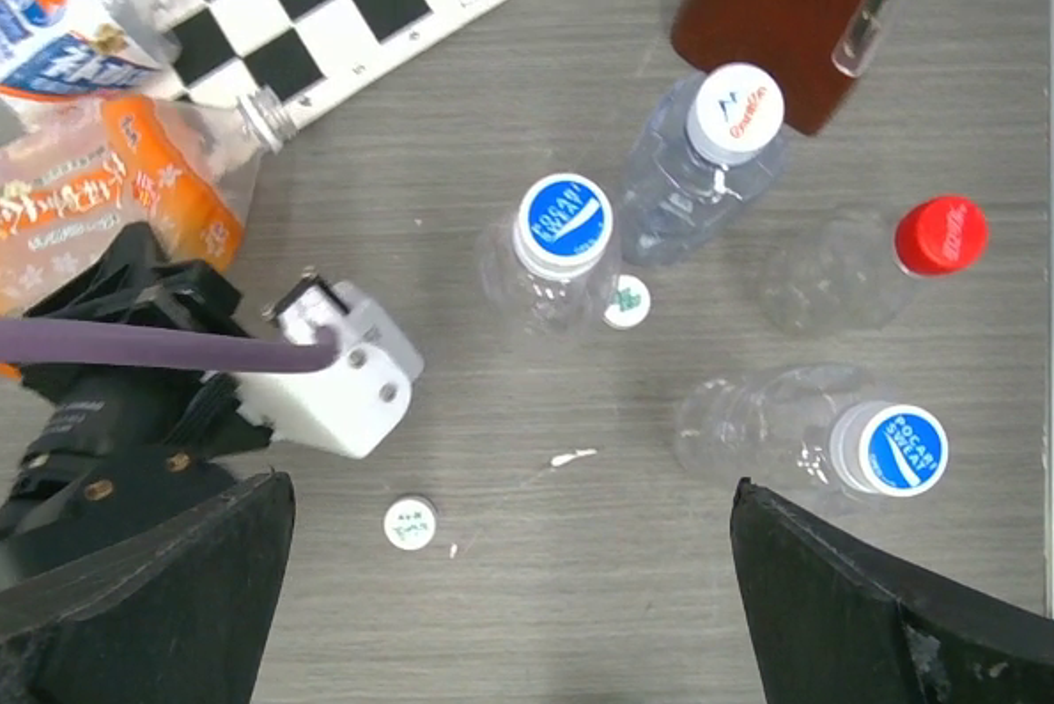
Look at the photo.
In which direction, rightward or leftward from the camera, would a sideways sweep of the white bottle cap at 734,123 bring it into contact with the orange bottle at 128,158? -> Leftward.
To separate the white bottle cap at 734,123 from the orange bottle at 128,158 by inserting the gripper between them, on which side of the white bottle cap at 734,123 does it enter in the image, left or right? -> Left.
